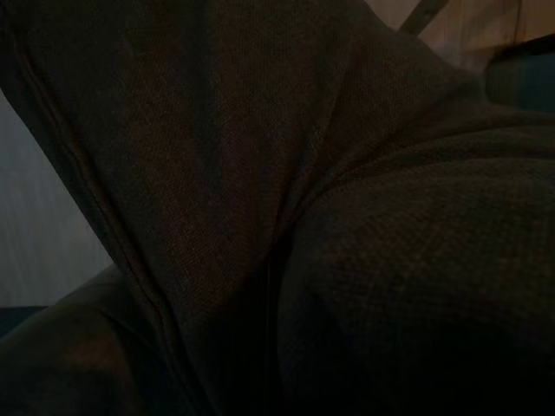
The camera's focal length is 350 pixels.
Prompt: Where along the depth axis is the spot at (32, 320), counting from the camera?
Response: Approx. 0.135 m.

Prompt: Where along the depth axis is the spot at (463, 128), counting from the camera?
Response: Approx. 0.096 m.

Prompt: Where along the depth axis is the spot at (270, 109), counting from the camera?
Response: Approx. 0.085 m.

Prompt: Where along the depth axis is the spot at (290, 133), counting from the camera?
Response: Approx. 0.086 m.

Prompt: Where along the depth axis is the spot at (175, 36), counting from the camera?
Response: Approx. 0.087 m.

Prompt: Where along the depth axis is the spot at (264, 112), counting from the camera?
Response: Approx. 0.085 m.

